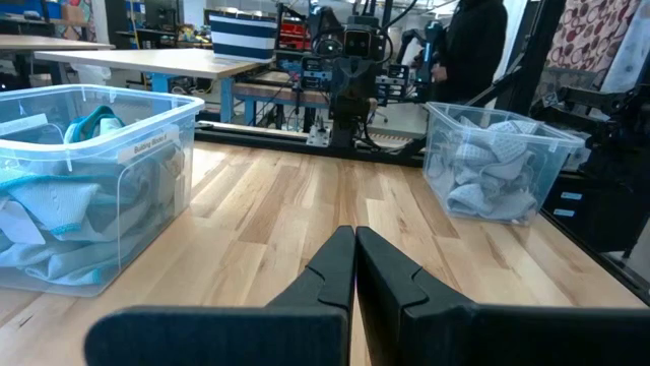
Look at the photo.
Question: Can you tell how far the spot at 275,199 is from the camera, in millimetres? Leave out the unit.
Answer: 524

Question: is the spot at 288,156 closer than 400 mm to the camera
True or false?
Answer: false

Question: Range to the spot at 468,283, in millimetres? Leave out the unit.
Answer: 381

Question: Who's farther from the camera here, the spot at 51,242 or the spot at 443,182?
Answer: spot at 443,182

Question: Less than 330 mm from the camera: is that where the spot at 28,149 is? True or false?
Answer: true

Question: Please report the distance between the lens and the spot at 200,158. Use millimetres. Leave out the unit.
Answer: 655

